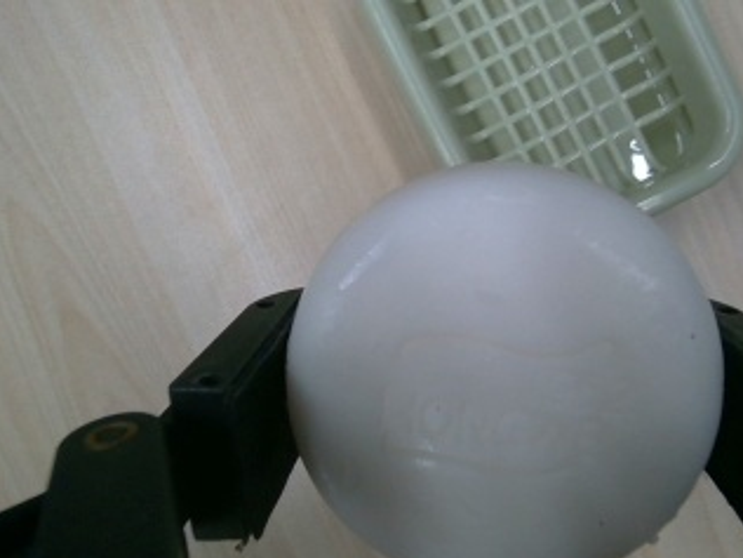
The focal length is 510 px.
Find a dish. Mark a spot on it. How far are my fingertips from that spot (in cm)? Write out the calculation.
Where the fingertips would meet: pixel (476, 312), depth ≈ 11.2 cm
Dish: pixel (563, 81), depth ≈ 16.3 cm
Ahead = object depth - fingertip depth = 16.3 - 11.2 = 5.1 cm
Right of the fingertips ≈ 3.2 cm
Down from the fingertips ≈ -7.1 cm
Total distance = √(ahead² + right² + down²) = √(5.1² + 3.2² + (-7.1)²) = 9.3 cm
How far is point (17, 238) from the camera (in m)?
0.184
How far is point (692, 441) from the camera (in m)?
0.070
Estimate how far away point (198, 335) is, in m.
0.185
